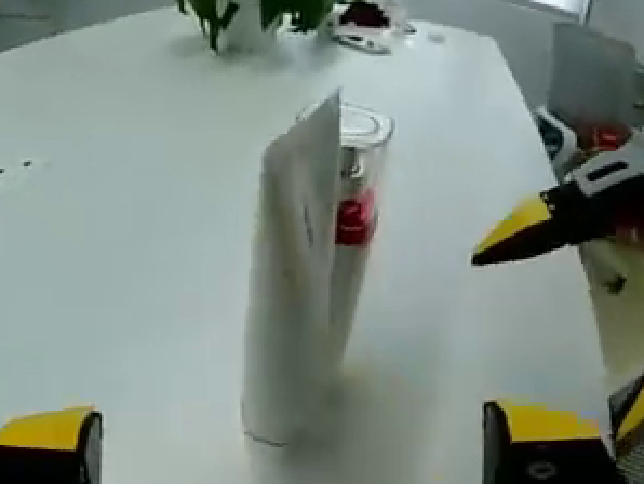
In terms of distance to the camera, which is greater: pixel (444,223) or pixel (396,165)? Pixel (396,165)
camera to pixel (569,31) distance pls
Answer in cm. A rough figure will do. Write numbers in words. One hundred forty-six centimetres
Which is closest to the camera between pixel (333,290) and pixel (463,180)? Pixel (333,290)
Q: distance between pixel (234,409) and pixel (379,286)? Answer in cm. A rough figure will do. Write numbers in words. Sixteen centimetres
between pixel (234,409) and pixel (379,286) which is further from camera Pixel (379,286)
